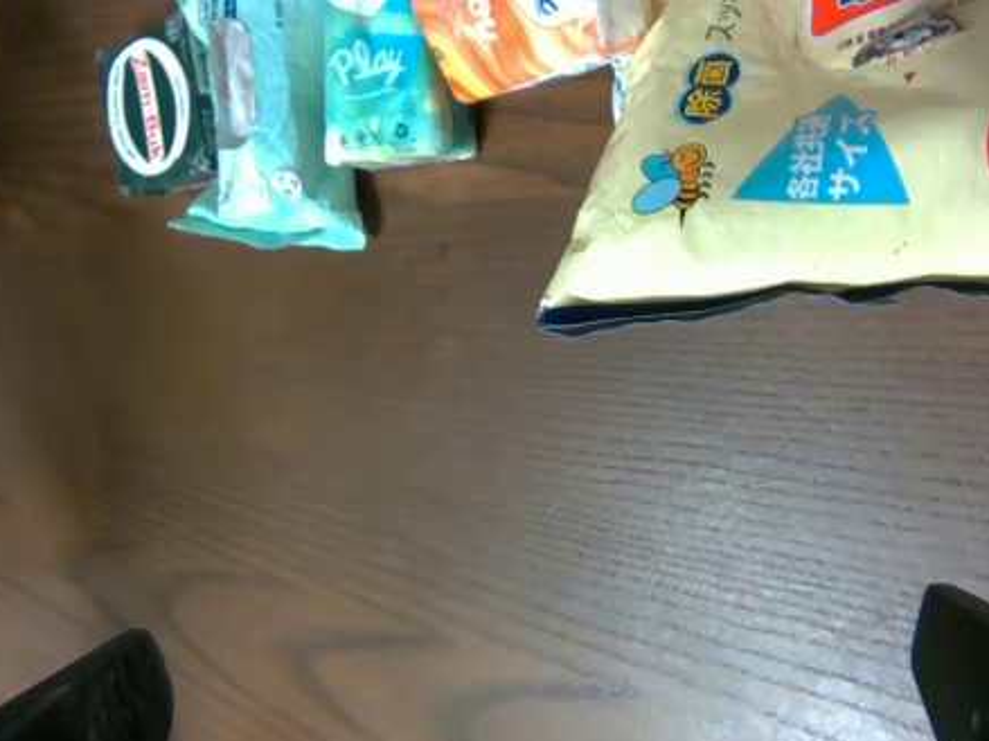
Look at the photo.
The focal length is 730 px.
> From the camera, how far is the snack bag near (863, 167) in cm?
14.1 cm
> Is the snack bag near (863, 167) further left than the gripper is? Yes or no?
no
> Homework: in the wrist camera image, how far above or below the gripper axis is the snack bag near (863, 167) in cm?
up: 5.4 cm
